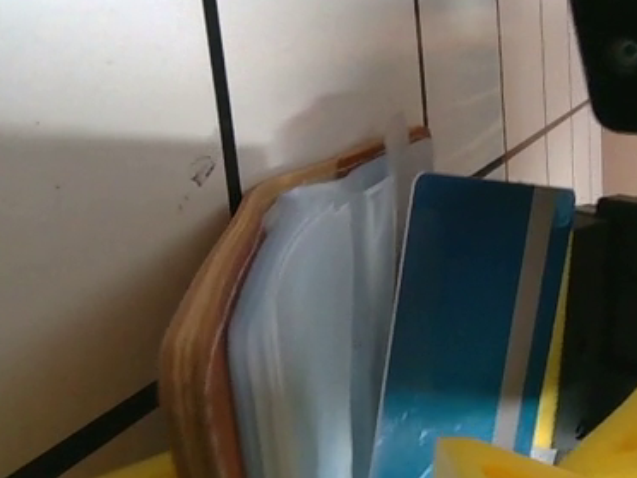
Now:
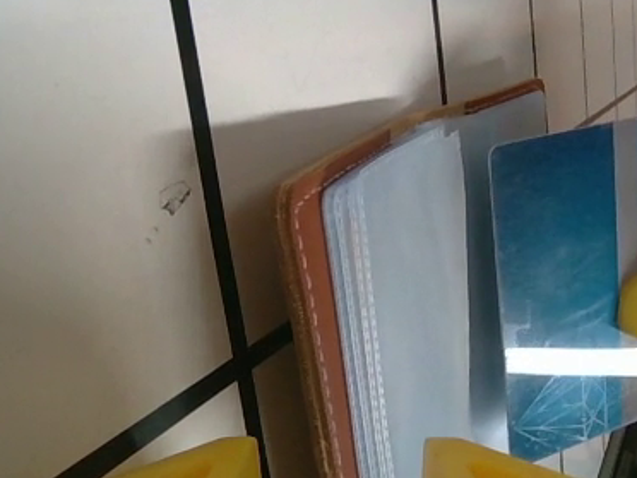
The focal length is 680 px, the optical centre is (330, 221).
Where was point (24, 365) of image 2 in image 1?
[79, 311]
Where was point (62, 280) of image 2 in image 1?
[110, 237]
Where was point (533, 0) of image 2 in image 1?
[500, 13]
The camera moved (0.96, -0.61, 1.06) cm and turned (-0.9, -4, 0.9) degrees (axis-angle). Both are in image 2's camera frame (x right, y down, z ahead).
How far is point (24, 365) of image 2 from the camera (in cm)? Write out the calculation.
Same point in image 1: (79, 311)
Lens distortion: small
Corrected for the turn = (79, 311) rotated by (0.9, 4, -0.9) degrees = (133, 302)
Parallax in x = 133 - 24 = 109 px
Pixels from centre = 133 - 330 = -197 px
Depth = (focal length * move right - pixels from centre * move ahead) / parallax = (680 * 0.96 - (-197) * 1.06) / 109 = (652.8 - (-208.82)) / 109 = 861.62 / 109 = 7.9 cm
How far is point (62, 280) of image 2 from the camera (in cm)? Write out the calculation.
Same point in image 1: (110, 237)
Lens distortion: small
Corrected for the turn = (110, 237) rotated by (0.9, 4, -0.9) degrees = (162, 229)
Parallax in x = 162 - 62 = 100 px
Pixels from centre = 162 - 330 = -168 px
Depth = (focal length * move right - pixels from centre * move ahead) / parallax = (680 * 0.96 - (-168) * 1.06) / 100 = (652.8 - (-178.08)) / 100 = 830.88 / 100 = 8.3 cm
